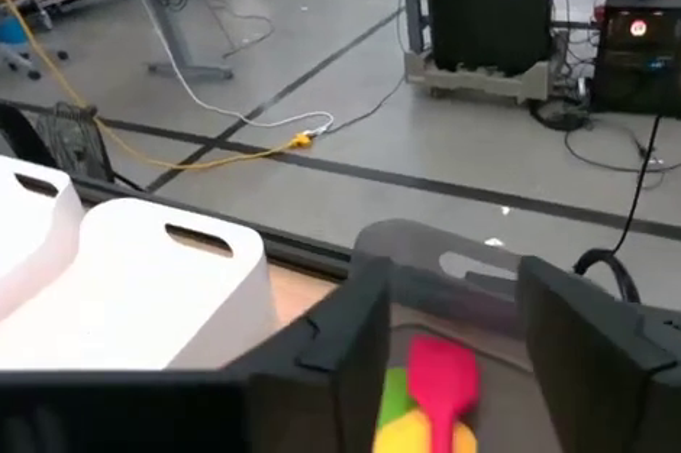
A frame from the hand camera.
**Question:** Per the end effector's camera, does it need to go up or down to point at the pink spatula at (441,365)? Answer in a sentence.
**Answer:** Shift down.

**Question:** Tell me how far the end effector's fingertips are from the grey bin at (420,253). Tell me briefly.
**Answer:** 6 in.

**Question:** What's the forward offset of the pink spatula at (441,365) from the fingertips along the tool axis? Tell me briefly.
**Answer:** Roughly 4 in ahead of the tips.

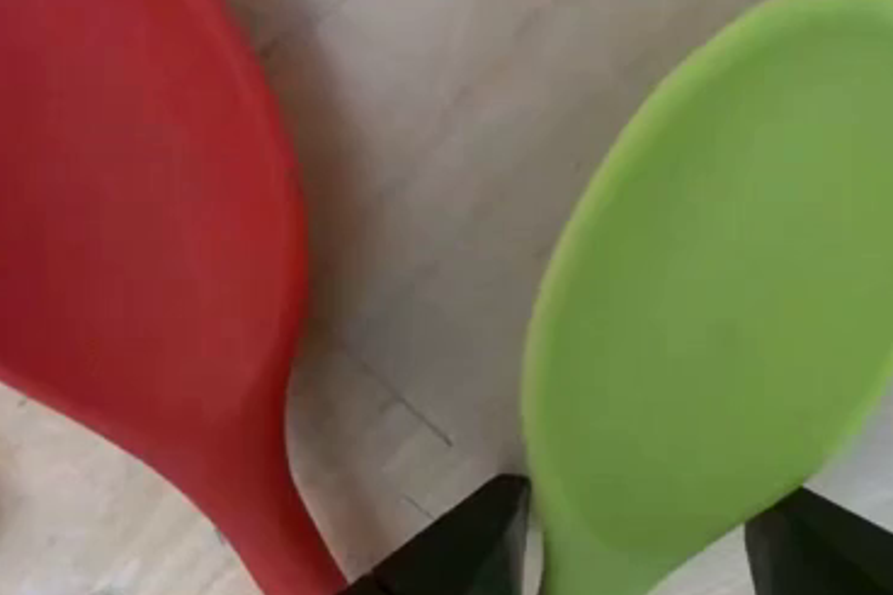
**Question:** Per the end effector's camera, does it need to go up or down to point at the green spoon at (748,270)? Answer in a sentence.
**Answer:** Shift up.

**Question:** Tell me how far the end effector's fingertips are from the red spoon at (64,197). Tell me briefly.
**Answer:** 3 in.

